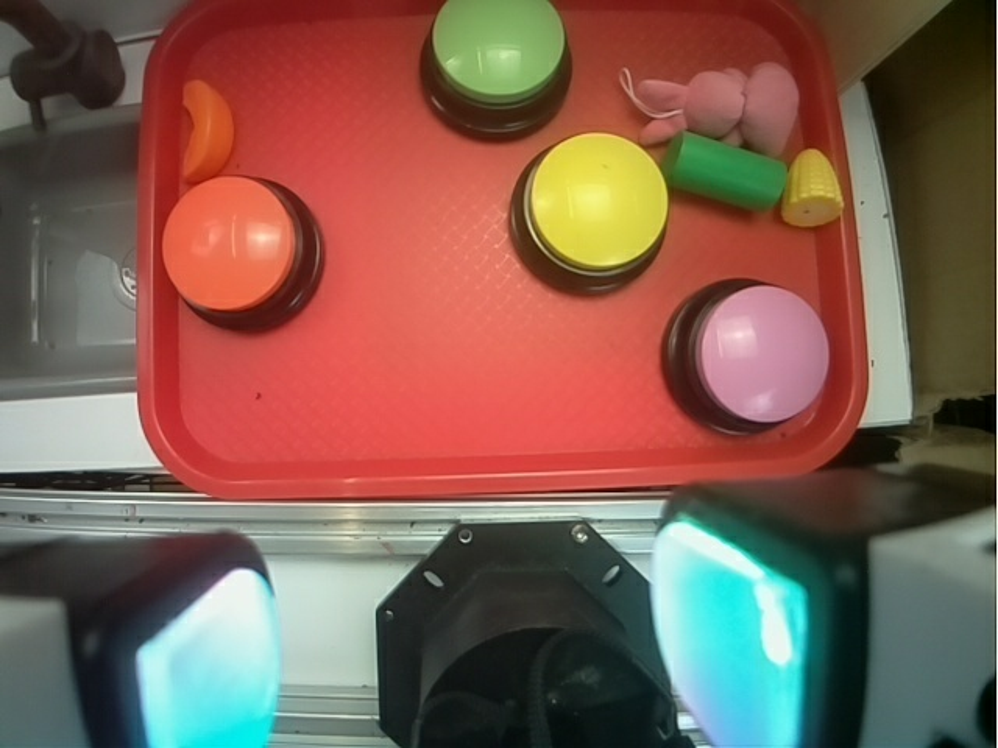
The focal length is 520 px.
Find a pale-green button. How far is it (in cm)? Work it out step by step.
Pixel: (496, 52)
Edge pixels: (423, 69), (569, 69)
Size in pixels = 569 - 423 = 146 px
Physical size ≈ 8.1 cm
Distance = focal length × physical size / size in pixels = 520 × 8.1 / 146 = 28.8 cm
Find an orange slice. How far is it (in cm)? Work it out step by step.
Pixel: (208, 128)
Edge pixels: (191, 132), (235, 133)
Size in pixels = √((235 - 191)² + (133 - 132)²) = 44 px
Physical size ≈ 2.4 cm
Distance = focal length × physical size / size in pixels = 520 × 2.4 / 44 = 28.4 cm
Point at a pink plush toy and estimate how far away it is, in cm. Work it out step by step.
Pixel: (721, 105)
Edge pixels: (641, 109), (797, 109)
Size in pixels = 797 - 641 = 156 px
Physical size ≈ 8.5 cm
Distance = focal length × physical size / size in pixels = 520 × 8.5 / 156 = 28.3 cm
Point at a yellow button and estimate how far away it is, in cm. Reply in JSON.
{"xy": [593, 201], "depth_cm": 26.1}
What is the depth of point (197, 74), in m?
0.294
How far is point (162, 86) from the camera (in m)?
0.281
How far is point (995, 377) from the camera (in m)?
0.259
